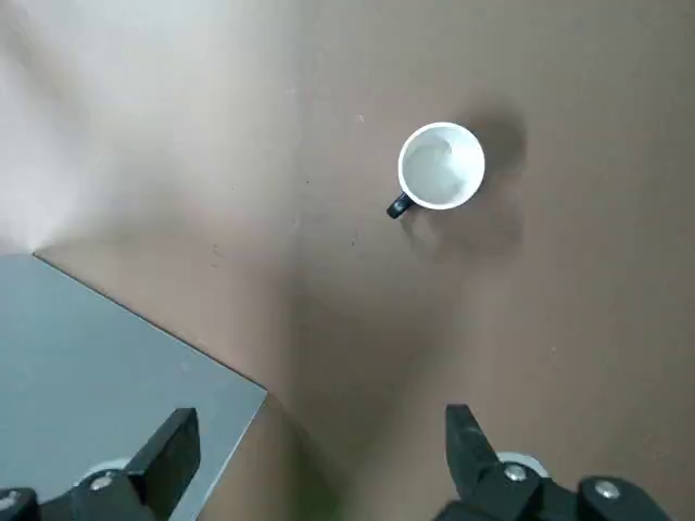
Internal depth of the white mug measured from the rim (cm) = 8
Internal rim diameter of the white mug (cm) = 9
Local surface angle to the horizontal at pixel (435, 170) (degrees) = 2
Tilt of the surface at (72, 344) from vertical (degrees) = 0
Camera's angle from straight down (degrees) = 8
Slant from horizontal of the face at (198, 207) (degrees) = 0
